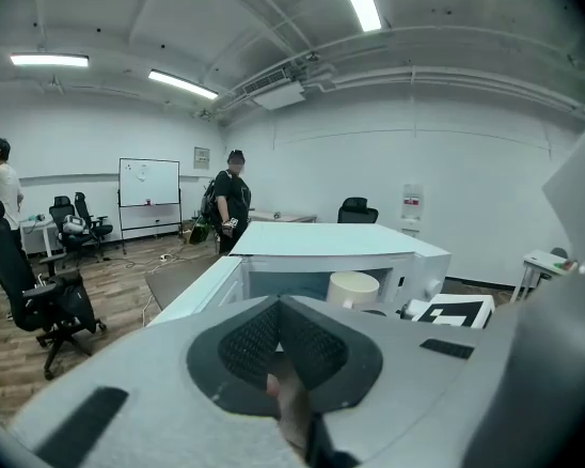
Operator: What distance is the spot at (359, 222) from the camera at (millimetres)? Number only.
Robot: 1793
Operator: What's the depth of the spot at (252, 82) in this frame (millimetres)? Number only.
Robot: 1995
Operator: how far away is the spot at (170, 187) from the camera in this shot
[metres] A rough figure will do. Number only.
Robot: 2.69
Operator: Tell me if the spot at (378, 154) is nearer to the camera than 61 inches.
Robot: No.
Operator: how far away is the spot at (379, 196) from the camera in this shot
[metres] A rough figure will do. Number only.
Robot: 2.28
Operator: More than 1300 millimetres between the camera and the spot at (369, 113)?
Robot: Yes.
